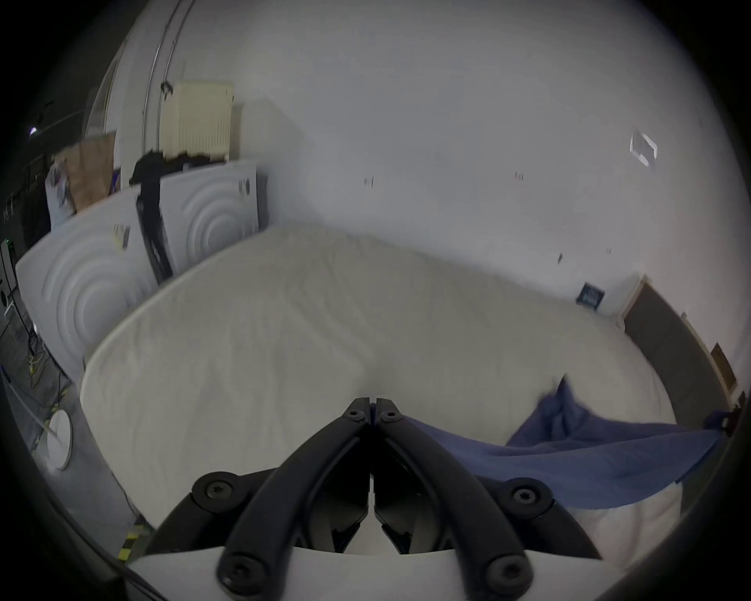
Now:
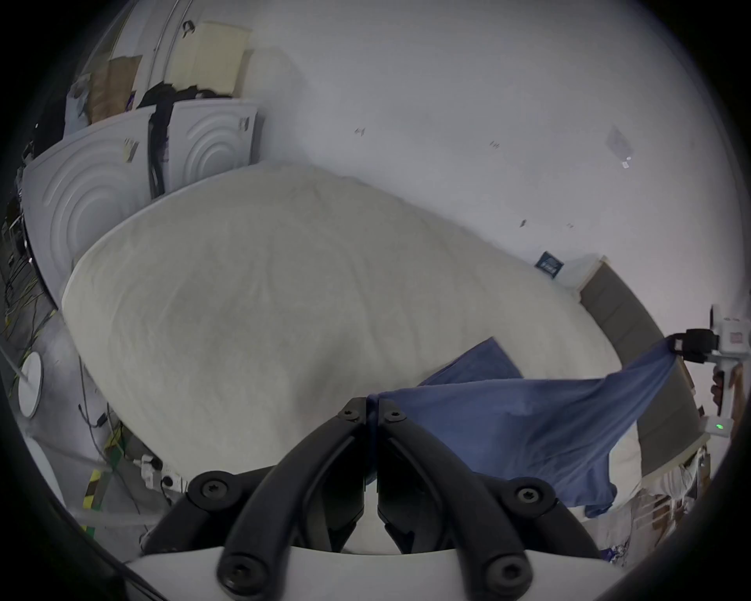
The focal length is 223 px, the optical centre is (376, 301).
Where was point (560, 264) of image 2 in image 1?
[601, 294]
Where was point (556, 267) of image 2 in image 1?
[598, 297]
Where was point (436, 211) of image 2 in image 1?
[464, 259]
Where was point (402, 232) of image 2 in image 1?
[432, 310]
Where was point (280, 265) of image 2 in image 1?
[291, 399]
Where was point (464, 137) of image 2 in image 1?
[484, 172]
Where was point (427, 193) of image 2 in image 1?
[452, 241]
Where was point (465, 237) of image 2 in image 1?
[501, 291]
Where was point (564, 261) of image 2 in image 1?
[605, 290]
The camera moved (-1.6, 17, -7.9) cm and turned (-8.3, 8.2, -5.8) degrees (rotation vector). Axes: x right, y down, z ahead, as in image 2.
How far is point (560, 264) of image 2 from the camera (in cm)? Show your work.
Match in image 1: (601, 294)
Lens distortion: too large to triangulate
Depth ≈ 102.7 cm
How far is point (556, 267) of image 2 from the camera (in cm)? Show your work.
Match in image 1: (598, 297)
Lens distortion: too large to triangulate
Depth ≈ 104.3 cm
